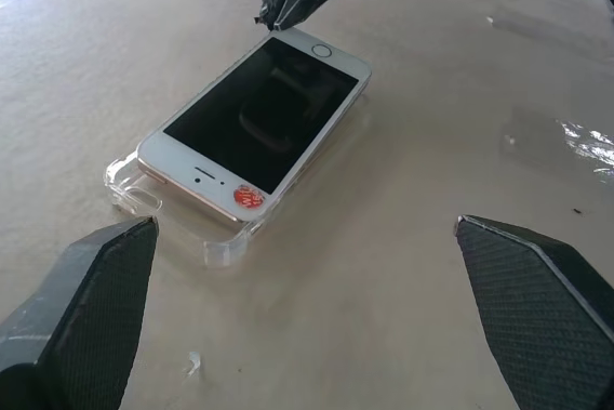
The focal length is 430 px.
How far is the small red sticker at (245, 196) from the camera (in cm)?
15.3
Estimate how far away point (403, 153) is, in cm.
19.5
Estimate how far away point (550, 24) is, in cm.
31.1
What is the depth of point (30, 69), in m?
0.197
